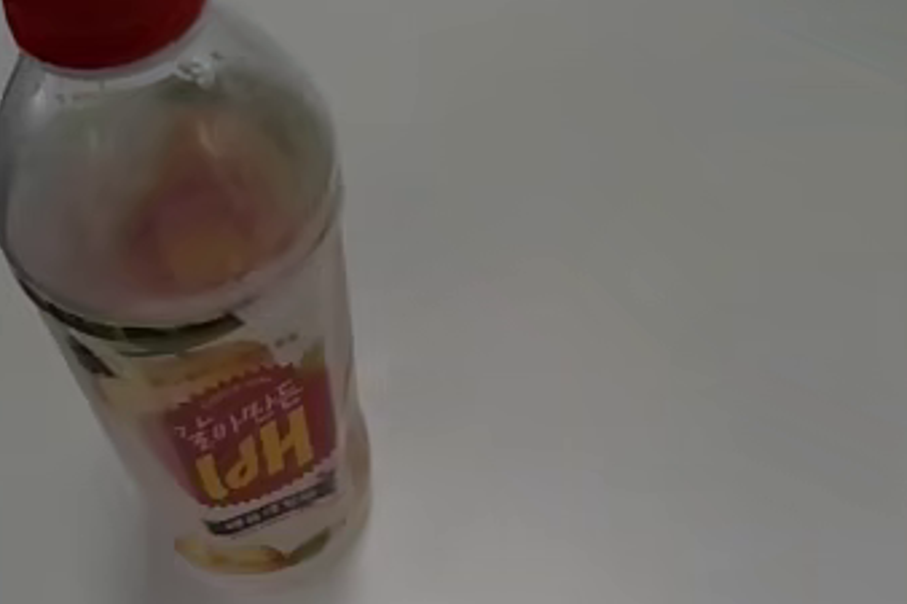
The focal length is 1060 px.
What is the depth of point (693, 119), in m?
0.394
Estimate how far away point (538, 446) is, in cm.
32.8
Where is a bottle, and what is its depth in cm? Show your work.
Pixel: (183, 216)
Edges: (20, 283), (325, 113)
Size in the image = sqrt((325 - 20)^2 + (283 - 113)^2) = 349 px
Real size: about 6.4 cm
Depth = focal length * real size / size in the image = 1060 * 6.4 / 349 = 19.4 cm
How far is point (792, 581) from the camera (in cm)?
30.2
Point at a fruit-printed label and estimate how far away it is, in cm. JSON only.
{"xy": [258, 438], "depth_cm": 23.7}
